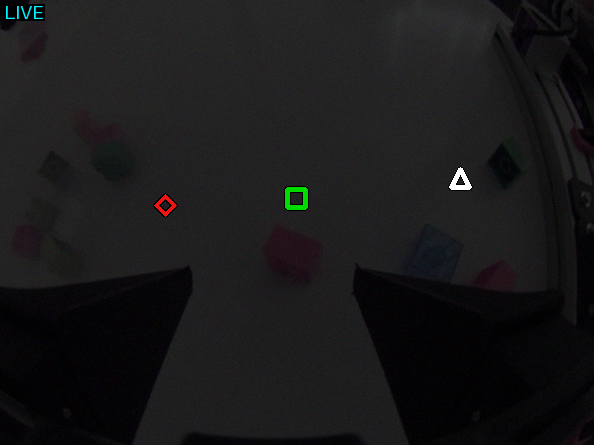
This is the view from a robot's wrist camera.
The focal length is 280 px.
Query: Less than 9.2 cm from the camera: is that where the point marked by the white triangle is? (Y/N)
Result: N
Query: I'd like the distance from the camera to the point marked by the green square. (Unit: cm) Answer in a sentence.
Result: The point marked by the green square sits about 21.0 cm away.
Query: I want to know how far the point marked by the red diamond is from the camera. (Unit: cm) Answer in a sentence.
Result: The depth is 21.4 cm.
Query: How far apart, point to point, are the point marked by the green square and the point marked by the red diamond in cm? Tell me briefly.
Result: Around 10.9 cm, point to point.
